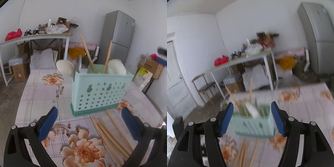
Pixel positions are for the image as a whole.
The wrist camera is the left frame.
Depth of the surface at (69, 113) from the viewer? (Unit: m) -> 0.234 metres
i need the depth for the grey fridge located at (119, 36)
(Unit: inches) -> 56.2 inches
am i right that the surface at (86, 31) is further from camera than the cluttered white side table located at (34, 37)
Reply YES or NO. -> YES
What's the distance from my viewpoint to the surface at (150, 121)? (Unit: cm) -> 22.0 centimetres
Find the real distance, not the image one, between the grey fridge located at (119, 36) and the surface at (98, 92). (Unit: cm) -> 182.4 centimetres
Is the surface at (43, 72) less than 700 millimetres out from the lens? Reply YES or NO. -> YES
